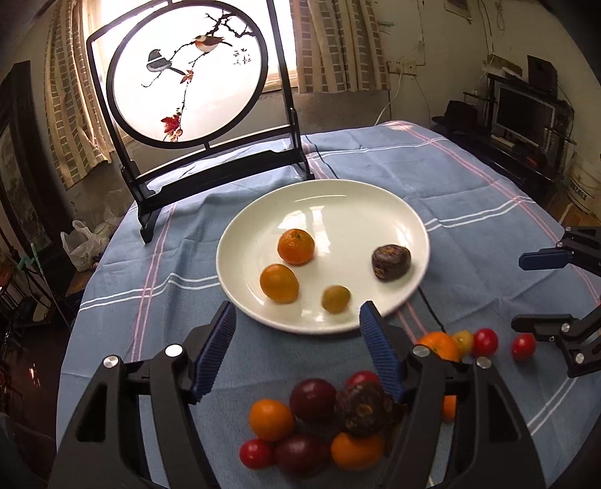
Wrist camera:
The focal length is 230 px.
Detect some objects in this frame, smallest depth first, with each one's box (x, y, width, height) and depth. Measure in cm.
dark brown dried fruit: [335, 383, 59, 54], 11.6 cm
orange fruit: [248, 399, 47, 43], 13.4 cm
orange fruit: [417, 332, 44, 30], 14.7 cm
red cherry tomato: [345, 371, 35, 16], 15.2 cm
orange fruit: [452, 330, 22, 27], 15.4 cm
orange fruit: [260, 264, 39, 40], 22.2 cm
dark brown dried fruit: [371, 244, 40, 37], 22.3 cm
orange fruit: [277, 229, 38, 37], 25.7 cm
white plate: [216, 179, 214, 155], 32.0 cm

